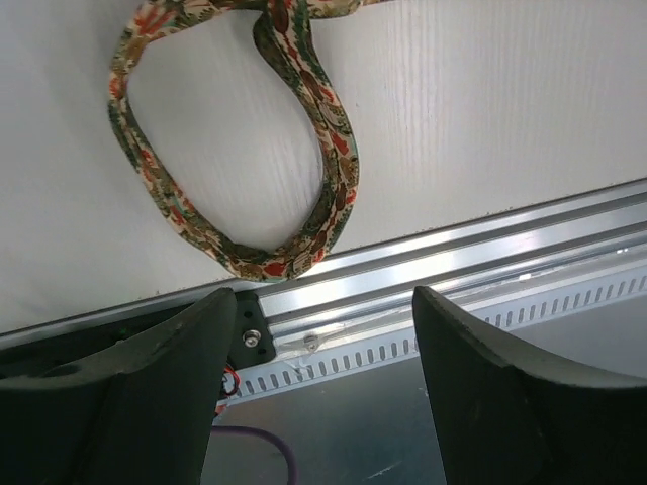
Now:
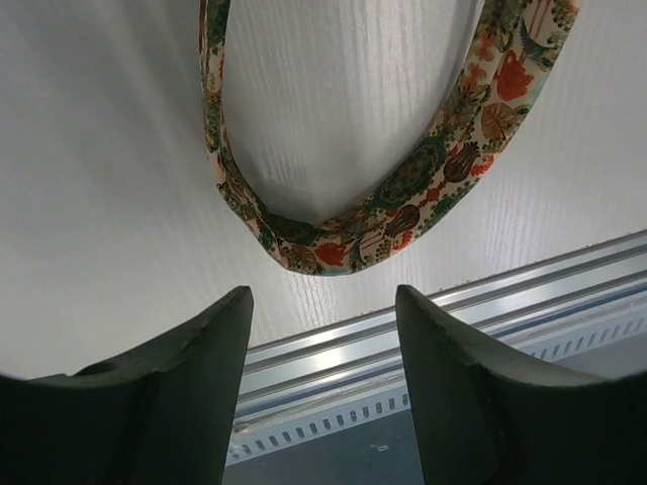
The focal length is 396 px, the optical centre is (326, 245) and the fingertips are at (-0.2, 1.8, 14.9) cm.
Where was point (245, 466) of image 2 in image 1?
[305, 392]
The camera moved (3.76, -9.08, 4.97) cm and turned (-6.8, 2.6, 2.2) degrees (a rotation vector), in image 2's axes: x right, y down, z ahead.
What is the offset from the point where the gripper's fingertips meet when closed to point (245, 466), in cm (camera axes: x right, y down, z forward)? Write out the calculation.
Match in image 1: (305, 392)
Lens distortion: small
With the camera's turn undone = (305, 392) rotated by (6.8, -2.6, -2.2) degrees = (293, 342)
Parallax in y = 342 - 466 = -124 px
Pixels from centre = 342 - 245 = 97 px
Depth = (focal length × move down - pixels from centre × move ahead) / parallax = (396 × (-9.08) - 97 × 4.97) / (-124) = (-3595.68 - 482.09) / (-124) = -4077.77 / (-124) = 32.9 cm
Right of the camera ≈ -6.9 cm
Down from the camera ≈ 18.5 cm
From the fingertips = (right, down, depth) - fingertips = (-6.9, 18.5, 32.9) - (-0.2, 1.8, 14.9) = (-6.7, 16.7, 18.0) cm
Would the fingertips close on that exact spot? no
